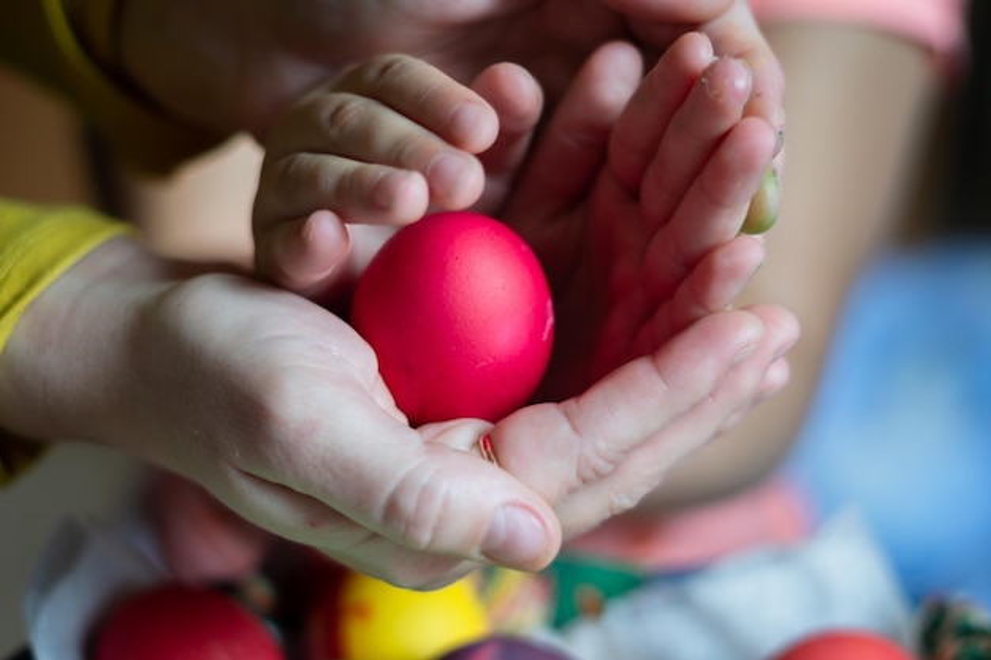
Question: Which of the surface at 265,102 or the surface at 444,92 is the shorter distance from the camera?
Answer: the surface at 444,92

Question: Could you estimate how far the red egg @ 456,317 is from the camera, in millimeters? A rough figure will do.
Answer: 401 millimeters

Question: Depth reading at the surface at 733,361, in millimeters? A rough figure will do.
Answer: 398 millimeters

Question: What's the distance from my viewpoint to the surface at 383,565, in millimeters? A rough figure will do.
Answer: 388 millimeters

